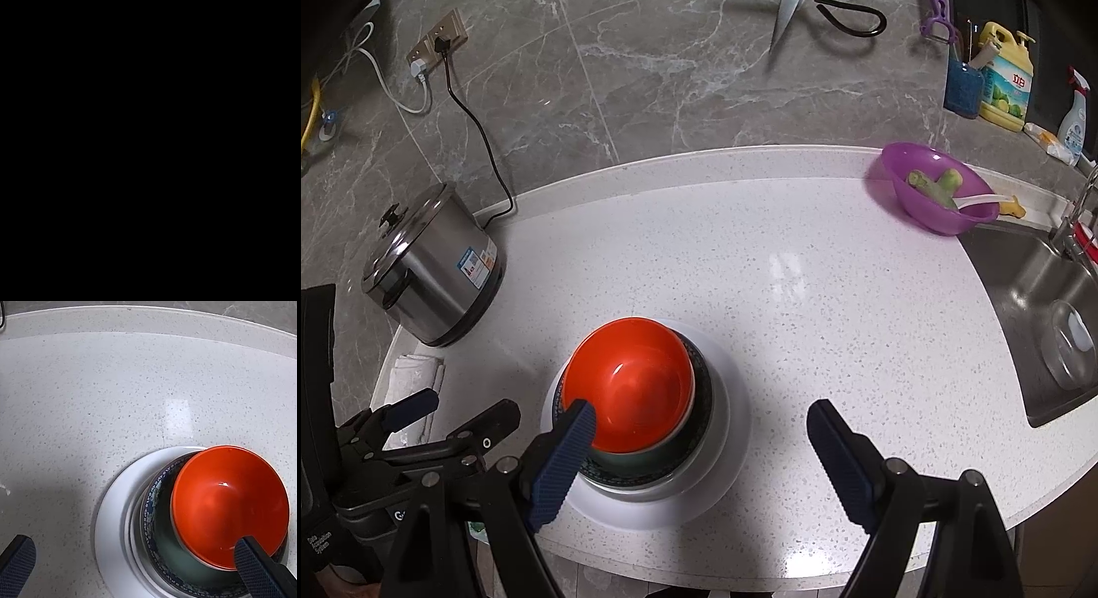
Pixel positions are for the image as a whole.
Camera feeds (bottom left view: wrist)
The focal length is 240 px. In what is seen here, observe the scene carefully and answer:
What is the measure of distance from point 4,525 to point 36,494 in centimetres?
5.1

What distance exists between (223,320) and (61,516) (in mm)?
409

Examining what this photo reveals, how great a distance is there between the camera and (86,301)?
34.7cm

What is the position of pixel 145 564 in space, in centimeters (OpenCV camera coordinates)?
(-0.2, 10.4, 20.3)

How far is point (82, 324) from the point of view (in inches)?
14.70

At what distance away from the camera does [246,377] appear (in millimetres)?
404

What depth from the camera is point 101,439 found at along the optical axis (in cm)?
29.1

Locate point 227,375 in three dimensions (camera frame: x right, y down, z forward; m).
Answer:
(0.138, -0.132, 0.397)

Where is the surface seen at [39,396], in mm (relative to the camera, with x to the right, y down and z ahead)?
(-157, -80, 325)

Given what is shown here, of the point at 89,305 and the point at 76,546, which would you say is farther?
the point at 89,305

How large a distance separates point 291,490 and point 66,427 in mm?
307

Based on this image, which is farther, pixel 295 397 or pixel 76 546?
pixel 295 397

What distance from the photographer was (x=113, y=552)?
21.5 centimetres

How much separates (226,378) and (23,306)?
0.375 meters

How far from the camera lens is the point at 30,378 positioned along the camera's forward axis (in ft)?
1.135

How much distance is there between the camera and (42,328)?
36.8cm

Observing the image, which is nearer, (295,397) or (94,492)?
(94,492)

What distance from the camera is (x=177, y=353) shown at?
416 mm

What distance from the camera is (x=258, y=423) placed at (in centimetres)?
33.8

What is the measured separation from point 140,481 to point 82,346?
288 mm

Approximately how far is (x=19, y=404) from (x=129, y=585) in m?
0.282
